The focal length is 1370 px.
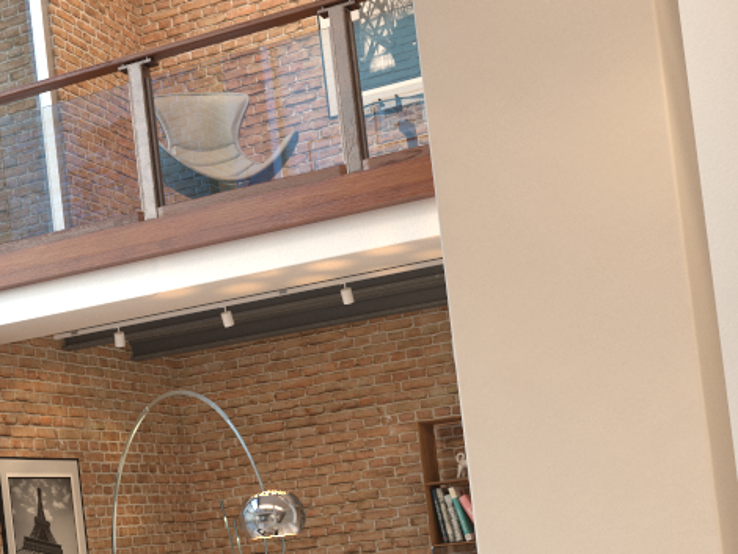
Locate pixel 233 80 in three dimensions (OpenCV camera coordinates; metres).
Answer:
(-0.71, -1.00, 7.32)

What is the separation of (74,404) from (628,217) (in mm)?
6889

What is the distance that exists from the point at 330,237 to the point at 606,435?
4555mm

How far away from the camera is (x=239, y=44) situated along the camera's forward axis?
10.6m

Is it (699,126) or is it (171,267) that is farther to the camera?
(171,267)

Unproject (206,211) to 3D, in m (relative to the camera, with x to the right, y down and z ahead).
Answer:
(-0.84, -0.34, 7.18)

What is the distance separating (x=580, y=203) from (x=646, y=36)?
31cm

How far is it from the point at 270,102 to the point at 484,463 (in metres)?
4.82

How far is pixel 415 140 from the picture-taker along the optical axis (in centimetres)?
692

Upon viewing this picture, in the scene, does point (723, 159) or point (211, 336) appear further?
point (211, 336)

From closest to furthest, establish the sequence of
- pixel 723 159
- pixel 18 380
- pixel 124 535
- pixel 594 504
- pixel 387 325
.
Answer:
pixel 594 504 < pixel 723 159 < pixel 18 380 < pixel 124 535 < pixel 387 325

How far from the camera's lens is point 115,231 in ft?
24.1

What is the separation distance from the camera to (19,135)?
7736 millimetres

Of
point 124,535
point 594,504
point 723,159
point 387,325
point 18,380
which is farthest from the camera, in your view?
point 387,325

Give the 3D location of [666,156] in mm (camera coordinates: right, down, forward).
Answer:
(535, -210, 2593)

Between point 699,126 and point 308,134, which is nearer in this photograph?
point 699,126

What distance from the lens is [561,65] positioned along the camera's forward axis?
2683 mm

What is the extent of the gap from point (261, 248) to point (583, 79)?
4599mm

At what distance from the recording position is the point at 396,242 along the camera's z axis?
691 centimetres

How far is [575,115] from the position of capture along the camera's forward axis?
2660mm

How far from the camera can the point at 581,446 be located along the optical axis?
257 cm

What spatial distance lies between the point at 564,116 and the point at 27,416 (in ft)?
20.9

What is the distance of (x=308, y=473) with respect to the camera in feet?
32.8
